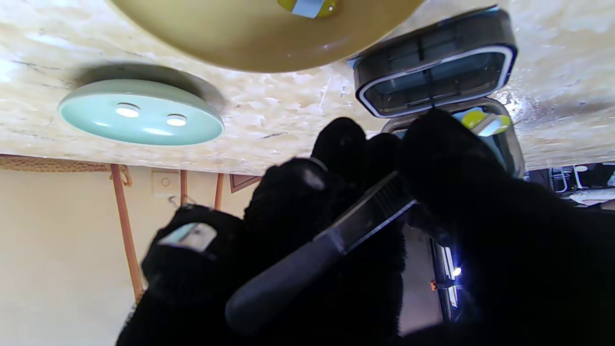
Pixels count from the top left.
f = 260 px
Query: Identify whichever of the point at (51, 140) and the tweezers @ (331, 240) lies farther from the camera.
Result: The point at (51, 140).
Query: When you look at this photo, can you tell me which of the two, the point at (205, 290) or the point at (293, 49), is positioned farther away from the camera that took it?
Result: The point at (293, 49).
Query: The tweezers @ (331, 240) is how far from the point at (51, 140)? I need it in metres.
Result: 0.332 meters.
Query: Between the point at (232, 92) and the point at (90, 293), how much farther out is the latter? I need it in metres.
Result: 0.157 meters.
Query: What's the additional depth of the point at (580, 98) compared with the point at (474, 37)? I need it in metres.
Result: 0.103 meters.
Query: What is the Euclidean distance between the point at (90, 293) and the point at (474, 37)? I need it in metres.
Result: 0.469 meters.
